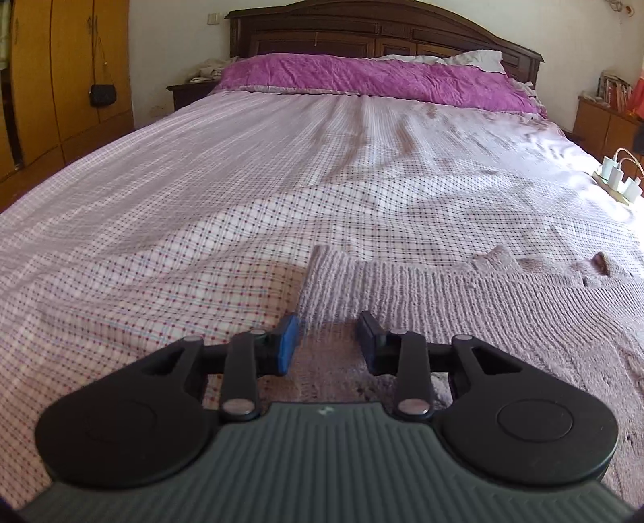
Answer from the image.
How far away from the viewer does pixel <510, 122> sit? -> 1.025m
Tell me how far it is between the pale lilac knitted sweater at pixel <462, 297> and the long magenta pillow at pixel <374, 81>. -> 1.238m
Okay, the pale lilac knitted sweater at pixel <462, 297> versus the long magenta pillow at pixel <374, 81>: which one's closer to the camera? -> The pale lilac knitted sweater
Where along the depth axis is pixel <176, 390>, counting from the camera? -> 0.061m
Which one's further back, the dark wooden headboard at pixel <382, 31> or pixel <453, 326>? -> The dark wooden headboard at pixel <382, 31>
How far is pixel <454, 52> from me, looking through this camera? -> 1.486m
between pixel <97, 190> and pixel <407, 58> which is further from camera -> Pixel <407, 58>
